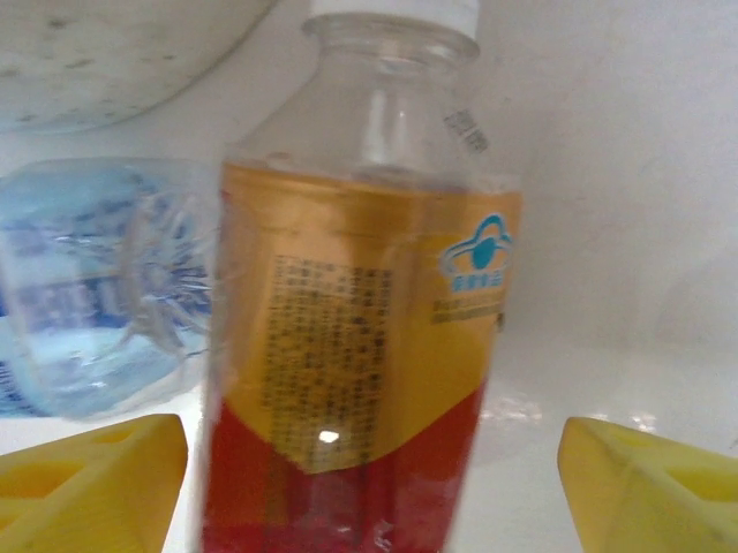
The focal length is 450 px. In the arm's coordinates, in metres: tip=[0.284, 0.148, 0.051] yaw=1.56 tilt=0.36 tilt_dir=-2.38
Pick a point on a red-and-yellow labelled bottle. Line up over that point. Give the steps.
Red-and-yellow labelled bottle: at (358, 381)
Where the gripper would land: (373, 438)
Error right in the picture ≈ 0.003 m
Error up in the picture ≈ 0.023 m
Picture right, in the arm's axes = (cos(yaw), sin(yaw)) = (cos(1.56), sin(1.56)) = (0.011, 1.000)
Picture up, in the arm's axes = (-sin(yaw), cos(yaw)) = (-1.000, 0.011)
Move = error right · picture right + error up · picture up = 0.003 · (0.011, 1.000) + 0.023 · (-1.000, 0.011) = (-0.023, 0.003) m
New position = tip + move = (0.284, 0.148) + (-0.023, 0.003) = (0.261, 0.151) m
Length of the move = √((-0.023)² + 0.003²) = 0.023 m
Lined up to begin with (within 0.02 m)? 0.023 ≥ 0.02, so no
